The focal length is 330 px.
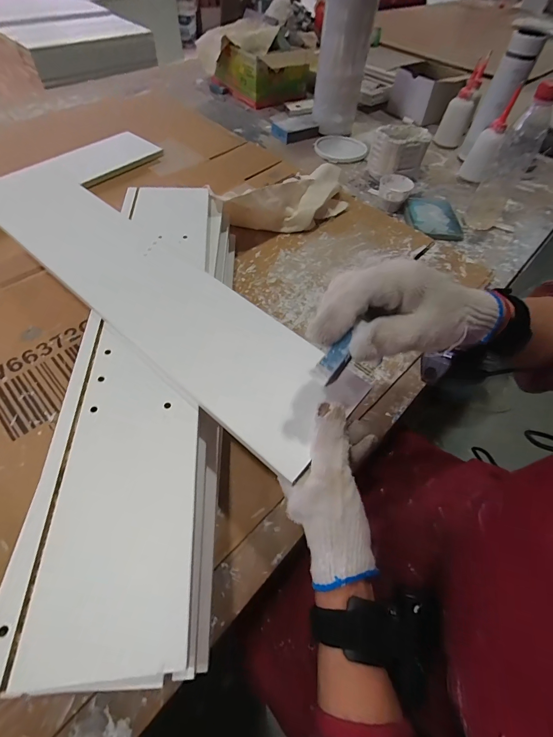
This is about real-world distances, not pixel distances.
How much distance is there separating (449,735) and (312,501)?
0.575ft

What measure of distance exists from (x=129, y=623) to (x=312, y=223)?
1.968ft

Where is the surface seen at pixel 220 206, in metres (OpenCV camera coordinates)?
(-0.084, -0.241, 0.496)

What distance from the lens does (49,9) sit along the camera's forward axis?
1.416 meters

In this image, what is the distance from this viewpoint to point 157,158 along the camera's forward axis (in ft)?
2.353

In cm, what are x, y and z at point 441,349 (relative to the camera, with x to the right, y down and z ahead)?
(12.1, -1.4, 24.6)

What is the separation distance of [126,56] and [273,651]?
199.1 cm

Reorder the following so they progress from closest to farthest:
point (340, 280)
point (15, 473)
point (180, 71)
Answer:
1. point (340, 280)
2. point (15, 473)
3. point (180, 71)

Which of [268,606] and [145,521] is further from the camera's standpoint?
[268,606]

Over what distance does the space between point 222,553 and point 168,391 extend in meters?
0.161

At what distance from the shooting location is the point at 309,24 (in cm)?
129.5

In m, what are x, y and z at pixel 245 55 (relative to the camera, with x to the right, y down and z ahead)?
(-0.080, -0.801, 0.854)

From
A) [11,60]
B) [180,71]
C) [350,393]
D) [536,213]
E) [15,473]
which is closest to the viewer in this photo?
[350,393]

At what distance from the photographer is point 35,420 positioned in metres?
0.377

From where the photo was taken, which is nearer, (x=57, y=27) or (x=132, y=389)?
(x=132, y=389)

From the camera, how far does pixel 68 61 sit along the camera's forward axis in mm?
1288

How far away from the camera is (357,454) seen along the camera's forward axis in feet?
1.029

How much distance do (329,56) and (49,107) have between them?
0.678 metres

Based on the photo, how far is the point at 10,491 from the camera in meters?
0.336

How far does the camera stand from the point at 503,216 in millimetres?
677

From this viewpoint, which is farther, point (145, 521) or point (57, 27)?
point (57, 27)

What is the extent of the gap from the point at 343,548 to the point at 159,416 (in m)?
0.187

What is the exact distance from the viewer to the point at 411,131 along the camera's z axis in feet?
2.358
